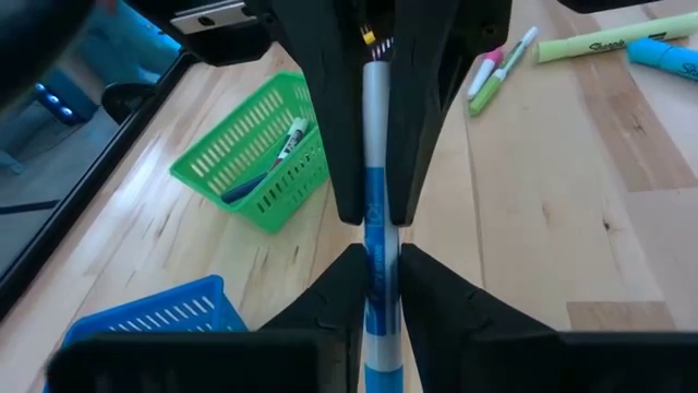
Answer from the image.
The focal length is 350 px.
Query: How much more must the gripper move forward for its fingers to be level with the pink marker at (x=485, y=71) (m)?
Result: 0.258
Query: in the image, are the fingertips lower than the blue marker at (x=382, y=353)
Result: no
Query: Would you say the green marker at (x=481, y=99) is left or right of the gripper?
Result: right
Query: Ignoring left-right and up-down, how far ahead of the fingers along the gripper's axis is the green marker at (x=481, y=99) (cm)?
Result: 22.9
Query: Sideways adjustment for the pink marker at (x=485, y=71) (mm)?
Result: right: 116
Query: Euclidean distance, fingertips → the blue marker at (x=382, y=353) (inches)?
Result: 1.0
